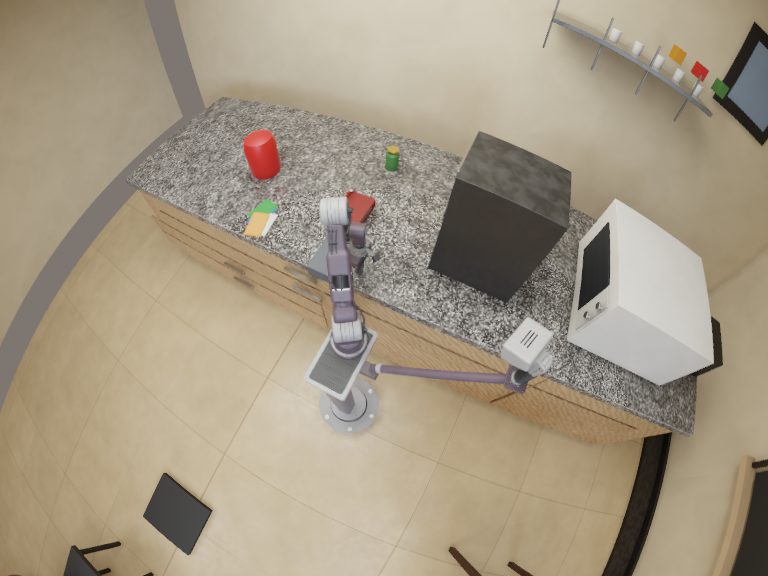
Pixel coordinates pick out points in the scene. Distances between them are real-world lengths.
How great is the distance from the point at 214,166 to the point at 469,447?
7.497 feet

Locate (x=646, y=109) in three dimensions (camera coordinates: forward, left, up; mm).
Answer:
(1188, -1538, 1046)

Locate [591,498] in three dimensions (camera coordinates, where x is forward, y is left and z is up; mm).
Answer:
(1553, -1471, -1493)

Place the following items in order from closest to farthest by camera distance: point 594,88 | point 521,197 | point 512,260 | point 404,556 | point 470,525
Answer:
point 521,197 → point 512,260 → point 594,88 → point 404,556 → point 470,525

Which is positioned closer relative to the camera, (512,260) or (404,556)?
(512,260)

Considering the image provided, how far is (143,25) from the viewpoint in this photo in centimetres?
196.6

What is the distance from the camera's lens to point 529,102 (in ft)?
5.245

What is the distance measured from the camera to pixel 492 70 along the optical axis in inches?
60.54

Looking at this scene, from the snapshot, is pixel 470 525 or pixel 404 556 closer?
pixel 404 556

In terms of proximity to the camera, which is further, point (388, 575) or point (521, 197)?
point (388, 575)

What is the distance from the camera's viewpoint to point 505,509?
156.0cm

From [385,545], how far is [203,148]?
2.679 meters

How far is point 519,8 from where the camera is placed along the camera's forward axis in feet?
3.704

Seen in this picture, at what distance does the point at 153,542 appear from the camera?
1.242m

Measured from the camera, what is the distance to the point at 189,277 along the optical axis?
2.206 meters

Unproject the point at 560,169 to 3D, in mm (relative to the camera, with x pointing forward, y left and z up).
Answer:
(919, -606, 407)

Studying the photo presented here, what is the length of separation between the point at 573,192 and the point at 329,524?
274.5 cm

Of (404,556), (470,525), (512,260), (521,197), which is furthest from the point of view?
(470,525)

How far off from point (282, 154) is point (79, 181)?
306.2cm

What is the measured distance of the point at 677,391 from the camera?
3.466 ft

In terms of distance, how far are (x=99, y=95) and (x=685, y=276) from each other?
199.24 inches

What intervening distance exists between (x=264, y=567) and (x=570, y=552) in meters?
2.023

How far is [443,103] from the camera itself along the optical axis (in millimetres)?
1894
